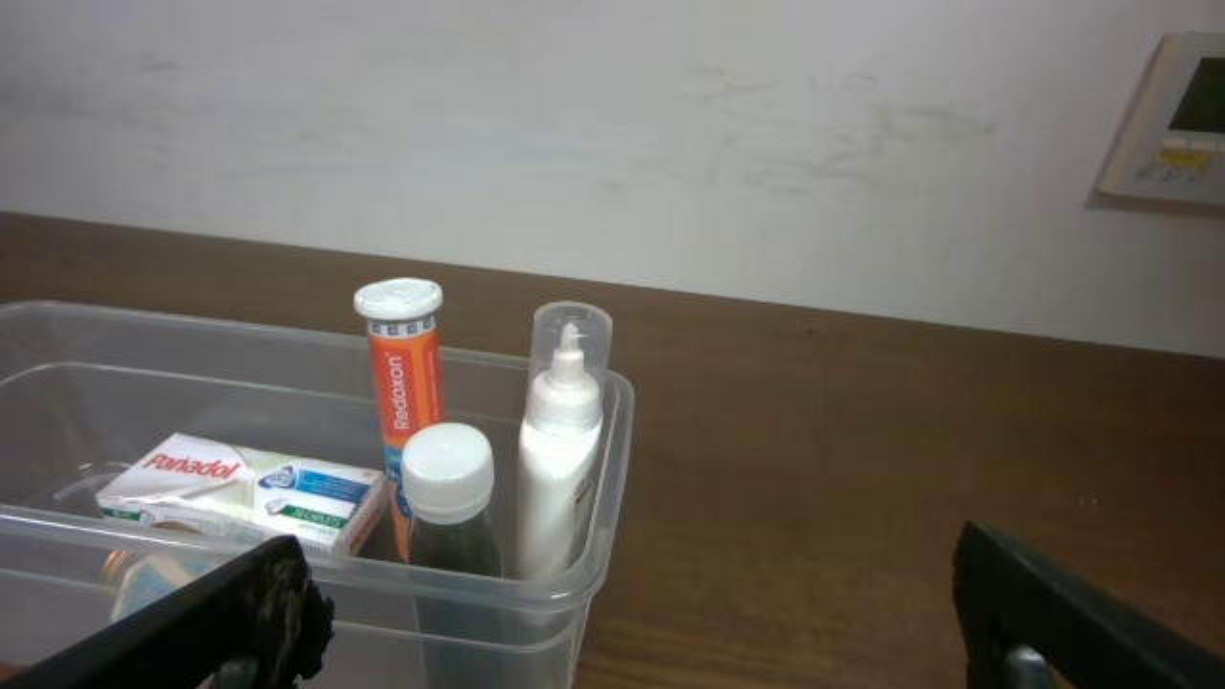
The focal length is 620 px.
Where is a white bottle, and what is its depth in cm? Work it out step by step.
Position in the image: (563, 420)
Opposite edges: (519, 446), (597, 455)
Apparent size = √((597 − 519)² + (455 − 446)²) = 79 px
Real size ≈ 3.0 cm
Distance from the camera = focal length × real size / apparent size = 620 × 3.0 / 79 = 23.5 cm
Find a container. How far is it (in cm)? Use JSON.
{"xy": [121, 379], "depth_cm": 32.5}
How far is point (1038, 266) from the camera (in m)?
0.56
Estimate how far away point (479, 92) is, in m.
0.57
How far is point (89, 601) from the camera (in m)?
0.22
